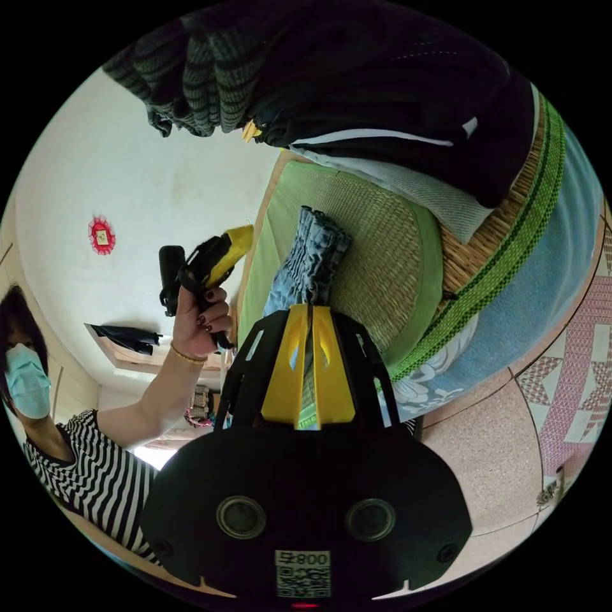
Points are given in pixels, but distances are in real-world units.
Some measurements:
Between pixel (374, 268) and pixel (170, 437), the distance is 4.21 m.
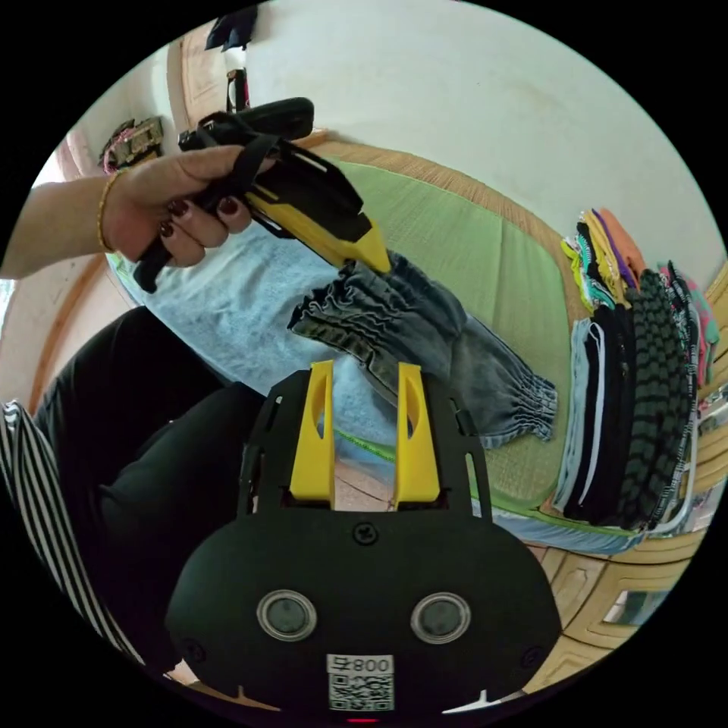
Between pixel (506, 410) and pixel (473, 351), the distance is 0.12 m.
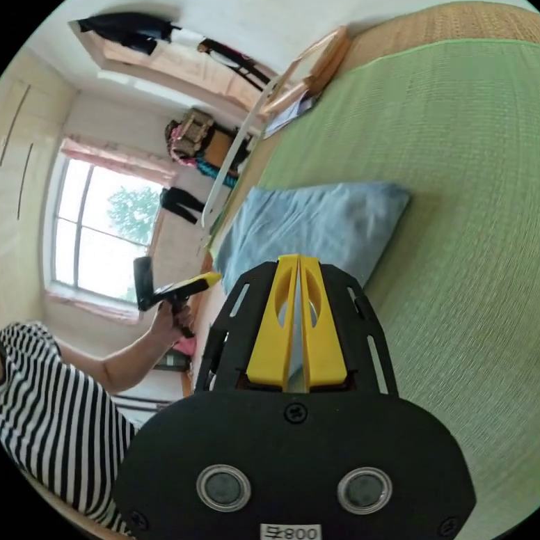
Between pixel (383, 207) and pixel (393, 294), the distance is 0.11 m.
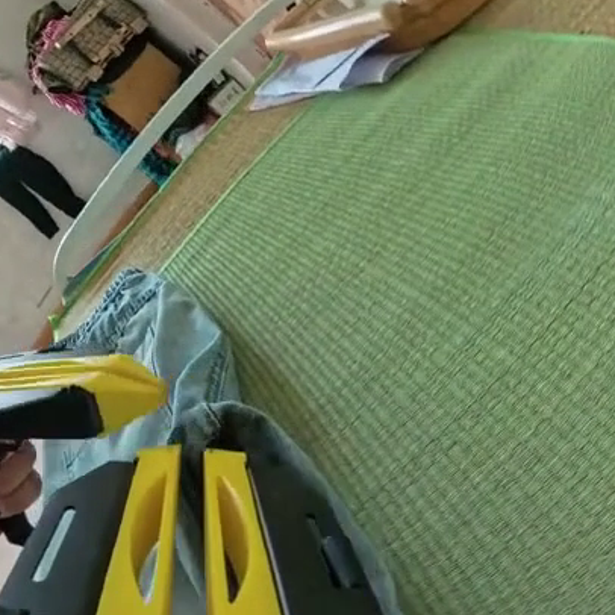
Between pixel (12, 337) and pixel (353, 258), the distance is 3.64 m.
